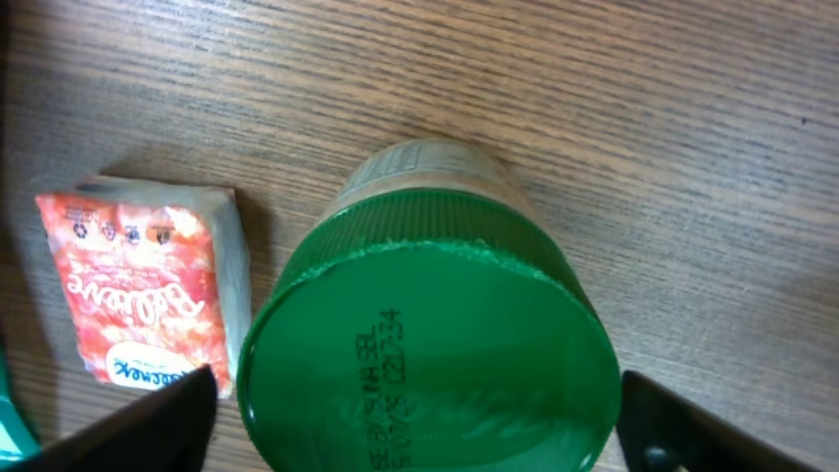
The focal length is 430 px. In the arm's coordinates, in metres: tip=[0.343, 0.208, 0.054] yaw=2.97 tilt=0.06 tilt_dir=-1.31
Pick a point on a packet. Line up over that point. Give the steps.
Packet: at (147, 237)
Where the gripper would land: (414, 391)
Offset right in the image: about -0.081 m
Offset up in the image: about 0.021 m
Image right, in the arm's axes = (cos(yaw), sin(yaw)) = (cos(2.97), sin(2.97)) = (-0.985, 0.171)
Image up, in the arm's axes = (-sin(yaw), cos(yaw)) = (-0.171, -0.985)
Move = offset right * image right + offset up * image up = -0.081 * (-0.985, 0.171) + 0.021 * (-0.171, -0.985) = (0.076, -0.035) m
New position = tip + move = (0.343, 0.208) + (0.076, -0.035) = (0.419, 0.173) m
Distance to move = sqrt(0.076^2 + (-0.035)^2) = 0.084 m
Lined up to begin with (within 0.02 m)? 0.084 >= 0.02, so no
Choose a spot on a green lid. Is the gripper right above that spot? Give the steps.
Green lid: at (429, 365)
Where the gripper would land: (414, 391)
Offset right in the image: about 0.003 m
Offset up in the image: about 0.022 m
Image right, in the arm's axes = (cos(yaw), sin(yaw)) = (cos(2.97), sin(2.97)) = (-0.985, 0.171)
Image up, in the arm's axes = (-sin(yaw), cos(yaw)) = (-0.171, -0.985)
Move = offset right * image right + offset up * image up = 0.003 * (-0.985, 0.171) + 0.022 * (-0.171, -0.985) = (-0.007, -0.021) m
New position = tip + move = (0.343, 0.208) + (-0.007, -0.021) = (0.336, 0.187) m
Distance to move = sqrt((-0.007)^2 + (-0.021)^2) = 0.022 m
Lined up (within 0.02 m)? 0.022 >= 0.02, so no
